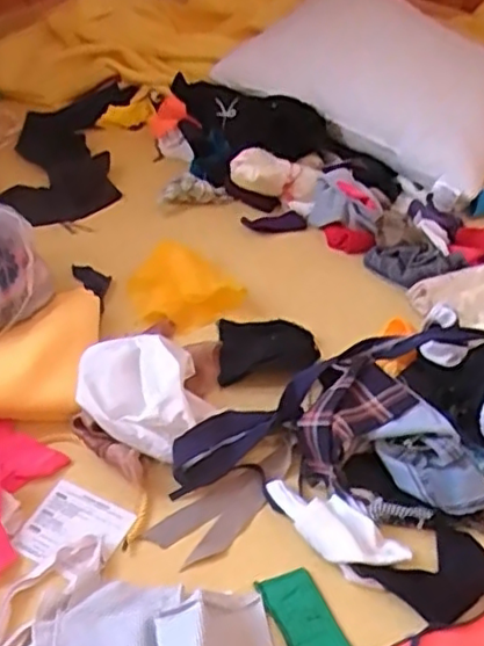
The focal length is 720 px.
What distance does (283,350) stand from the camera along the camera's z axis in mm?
883

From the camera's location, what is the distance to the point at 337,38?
1.25m

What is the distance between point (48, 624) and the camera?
1.940ft

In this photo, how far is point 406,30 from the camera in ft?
4.02

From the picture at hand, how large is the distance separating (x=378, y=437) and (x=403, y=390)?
0.07m

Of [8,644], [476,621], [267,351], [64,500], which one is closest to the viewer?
[8,644]

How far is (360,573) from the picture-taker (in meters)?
0.67

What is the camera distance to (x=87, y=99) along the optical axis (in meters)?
1.45

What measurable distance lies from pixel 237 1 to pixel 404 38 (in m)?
0.47

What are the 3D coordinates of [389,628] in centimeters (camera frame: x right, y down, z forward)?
(13.4, 27.7, 63.4)

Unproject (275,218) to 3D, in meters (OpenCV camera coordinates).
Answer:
(0.051, -0.159, 1.151)

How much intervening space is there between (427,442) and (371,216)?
17.42 inches

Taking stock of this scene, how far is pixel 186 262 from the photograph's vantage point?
951 millimetres

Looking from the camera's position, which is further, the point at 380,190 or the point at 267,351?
the point at 380,190

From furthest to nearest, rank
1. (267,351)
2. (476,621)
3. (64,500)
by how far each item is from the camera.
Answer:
(267,351) → (64,500) → (476,621)

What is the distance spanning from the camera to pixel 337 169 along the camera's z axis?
113.7 cm

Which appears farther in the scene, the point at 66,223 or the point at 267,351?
the point at 66,223

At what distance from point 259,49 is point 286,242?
1.203ft

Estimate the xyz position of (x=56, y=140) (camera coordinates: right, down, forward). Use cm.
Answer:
(-35.2, -33.9, 137.8)

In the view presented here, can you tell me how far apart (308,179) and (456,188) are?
0.22 metres

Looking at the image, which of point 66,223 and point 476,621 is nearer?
point 476,621

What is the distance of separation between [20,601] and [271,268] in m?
0.64

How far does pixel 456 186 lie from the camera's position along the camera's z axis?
1138 millimetres
